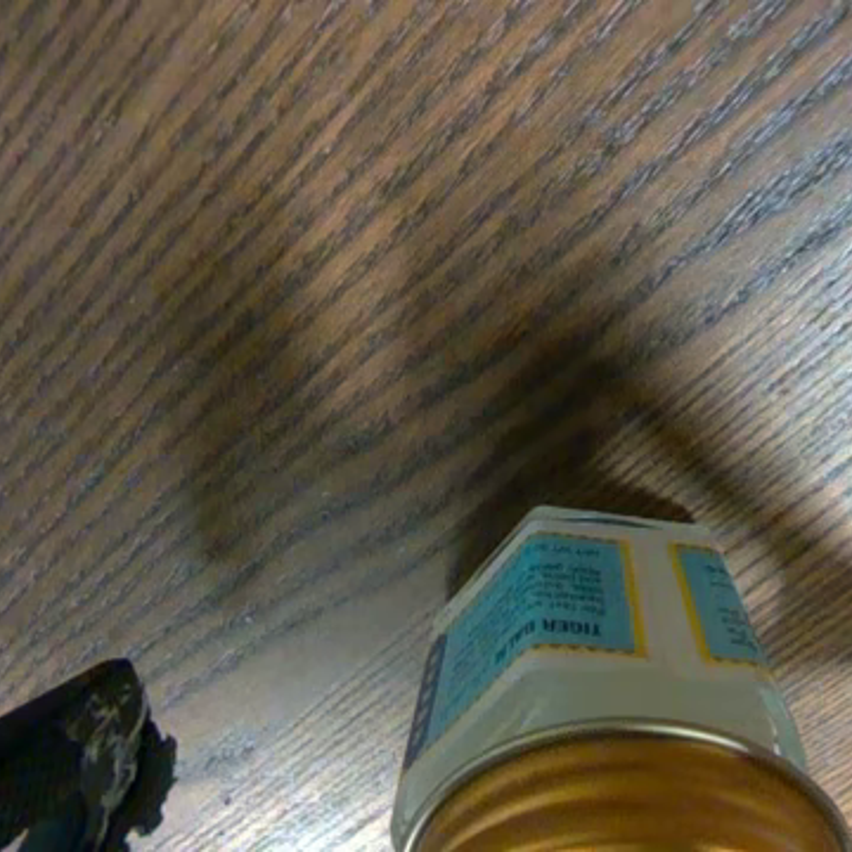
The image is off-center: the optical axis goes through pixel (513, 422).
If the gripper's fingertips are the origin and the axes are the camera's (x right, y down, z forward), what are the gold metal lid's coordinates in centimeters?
(0.8, -0.8, -3.8)
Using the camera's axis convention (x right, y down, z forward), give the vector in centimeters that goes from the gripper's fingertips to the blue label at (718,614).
(2.1, -1.5, -1.6)
